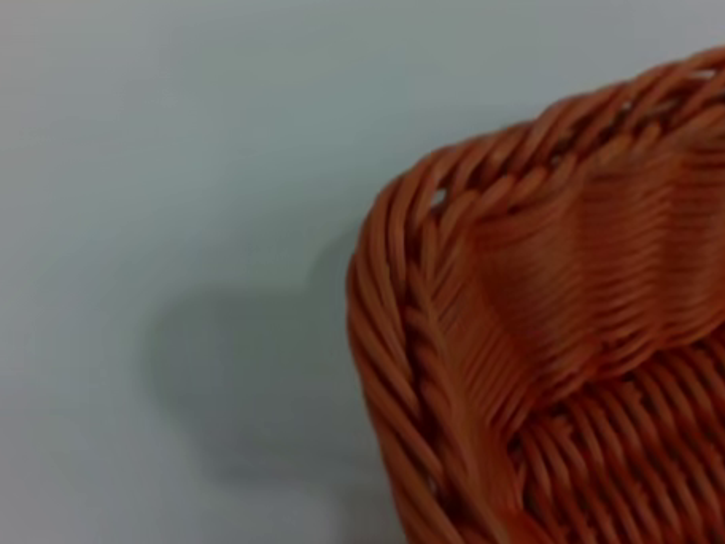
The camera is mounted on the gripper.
- distance between the surface at (x=19, y=2) and the surface at (x=35, y=301): 12.2 centimetres
- the surface at (x=252, y=193) camera distance: 33.0 centimetres
- the surface at (x=237, y=167) distance from the surface at (x=252, y=193): 1.1 centimetres
- the surface at (x=263, y=96) camera range: 34.7 centimetres
- point-to-point distance the surface at (x=417, y=35)–the surface at (x=53, y=156): 13.8 centimetres
- measured depth of the surface at (x=53, y=156): 33.2 centimetres
